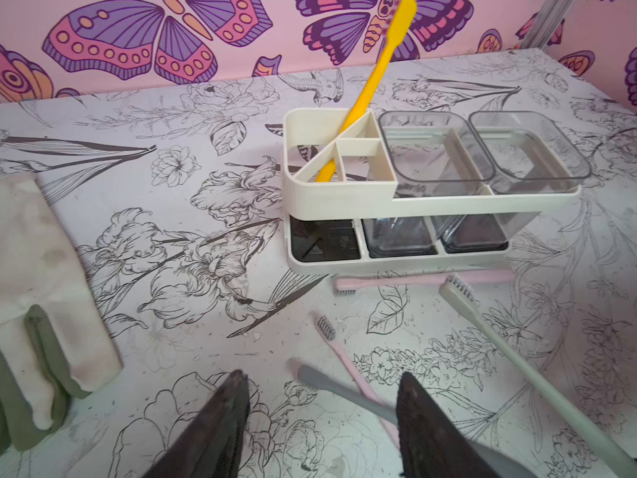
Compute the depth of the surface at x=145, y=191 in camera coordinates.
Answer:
Looks like 0.298 m.
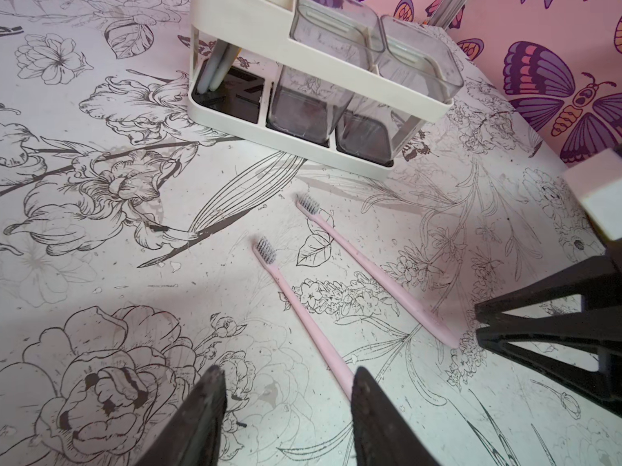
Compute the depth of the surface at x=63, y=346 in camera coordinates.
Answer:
Looks like 0.146 m.
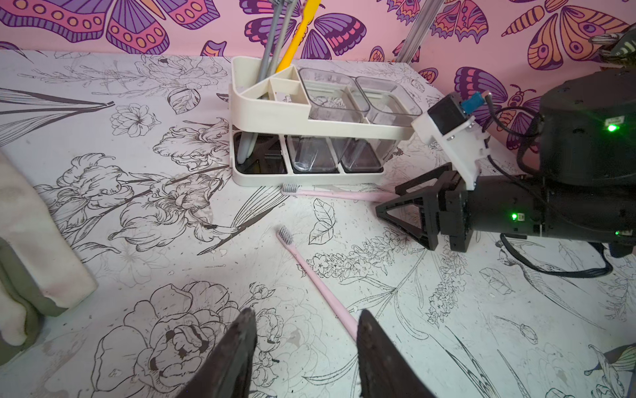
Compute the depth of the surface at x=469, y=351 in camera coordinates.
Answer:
Looks like 0.234 m.
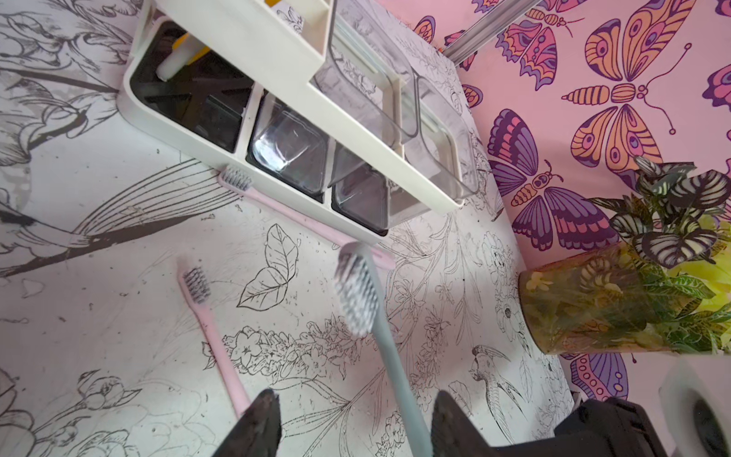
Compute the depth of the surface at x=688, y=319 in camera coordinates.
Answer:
Looks like 0.400 m.
